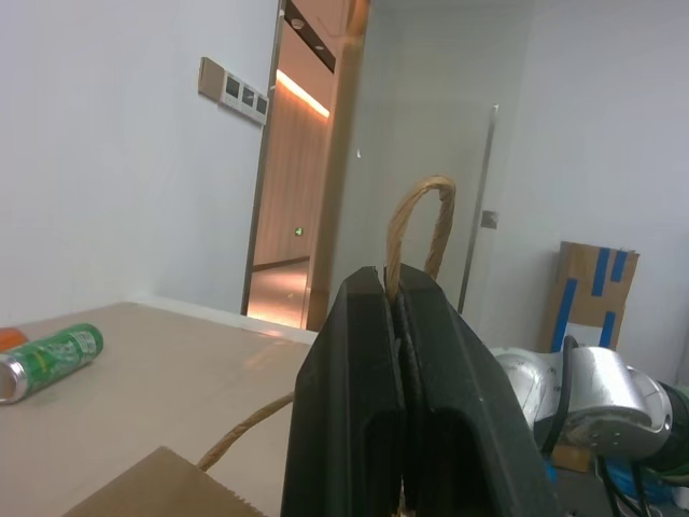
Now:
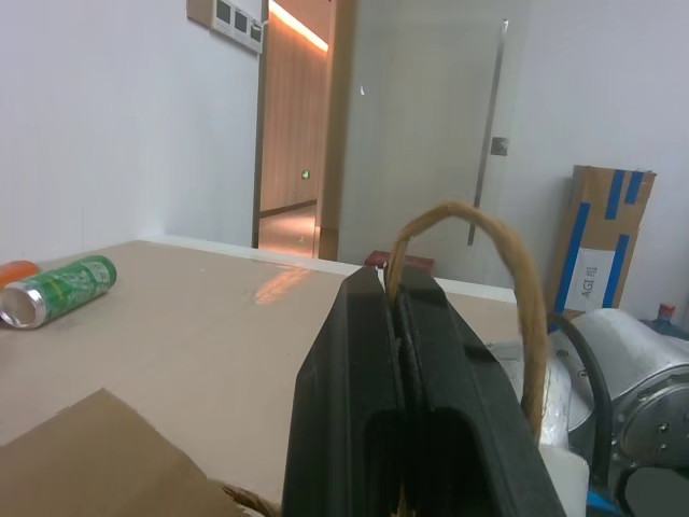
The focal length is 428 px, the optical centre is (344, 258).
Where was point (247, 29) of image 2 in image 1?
[253, 103]
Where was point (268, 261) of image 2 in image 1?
[257, 331]
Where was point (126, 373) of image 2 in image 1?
[102, 460]
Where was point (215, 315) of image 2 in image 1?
[200, 392]
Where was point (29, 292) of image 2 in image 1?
[12, 365]
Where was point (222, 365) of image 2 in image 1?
[202, 454]
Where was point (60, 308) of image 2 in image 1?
[42, 381]
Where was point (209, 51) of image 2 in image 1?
[216, 121]
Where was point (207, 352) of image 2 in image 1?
[188, 438]
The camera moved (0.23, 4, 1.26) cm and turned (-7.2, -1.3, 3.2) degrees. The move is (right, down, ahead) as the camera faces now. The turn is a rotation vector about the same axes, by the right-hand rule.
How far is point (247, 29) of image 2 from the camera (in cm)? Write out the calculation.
Same point in image 1: (253, 103)
Lens distortion: small
With the camera's turn undone = (253, 103) rotated by (7.2, 1.3, -3.2) degrees = (248, 45)
Disparity in y = 45 - 29 = 16 px
Pixels from centre = 45 - 258 = -213 px
Depth = (focal length × move down - pixels from centre × move ahead) / disparity = (428 × 4 - (-213) × 1.26) / 16 = (1712 - (-268.38)) / 16 = 1980.38 / 16 = 123.8 cm
